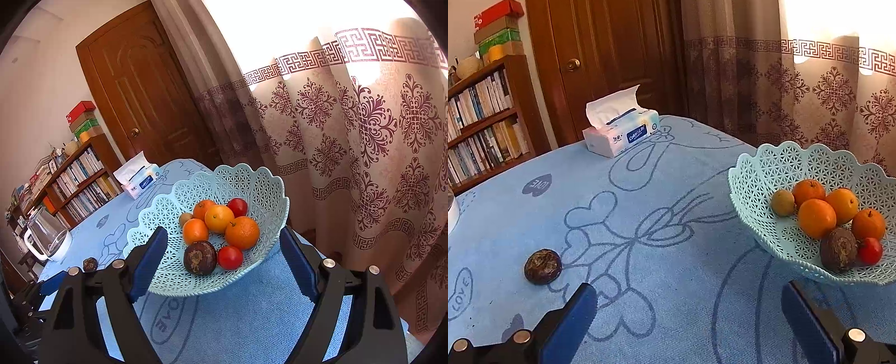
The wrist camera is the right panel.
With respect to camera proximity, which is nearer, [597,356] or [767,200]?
[597,356]

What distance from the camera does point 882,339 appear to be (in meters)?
0.106

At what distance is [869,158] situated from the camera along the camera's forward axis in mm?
436

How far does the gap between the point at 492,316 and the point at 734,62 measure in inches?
40.23

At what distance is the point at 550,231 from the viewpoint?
11.16 inches

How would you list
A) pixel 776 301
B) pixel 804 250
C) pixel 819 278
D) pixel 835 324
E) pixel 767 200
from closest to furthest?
pixel 835 324 < pixel 819 278 < pixel 776 301 < pixel 804 250 < pixel 767 200

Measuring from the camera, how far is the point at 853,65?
0.492 m

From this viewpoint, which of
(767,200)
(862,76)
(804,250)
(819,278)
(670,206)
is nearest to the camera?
(819,278)

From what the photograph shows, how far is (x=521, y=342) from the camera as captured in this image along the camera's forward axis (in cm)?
5.7

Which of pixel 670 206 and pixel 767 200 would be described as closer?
pixel 767 200

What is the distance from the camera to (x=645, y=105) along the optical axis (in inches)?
53.18

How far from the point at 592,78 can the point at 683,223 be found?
1.227 metres

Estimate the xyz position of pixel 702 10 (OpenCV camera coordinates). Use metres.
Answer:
(0.108, -0.708, 0.827)

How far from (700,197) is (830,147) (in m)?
0.598

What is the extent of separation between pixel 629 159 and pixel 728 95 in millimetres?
691

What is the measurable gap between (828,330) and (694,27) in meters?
1.141

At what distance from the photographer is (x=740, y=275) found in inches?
7.75

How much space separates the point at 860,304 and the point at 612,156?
0.418 m

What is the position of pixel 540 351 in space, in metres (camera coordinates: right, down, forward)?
(-0.044, 0.051, 0.057)

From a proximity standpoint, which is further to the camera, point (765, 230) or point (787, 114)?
point (787, 114)

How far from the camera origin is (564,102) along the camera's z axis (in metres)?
1.246

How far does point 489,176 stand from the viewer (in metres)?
1.099

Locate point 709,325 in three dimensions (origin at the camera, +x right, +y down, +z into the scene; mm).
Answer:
(27, 108, 162)
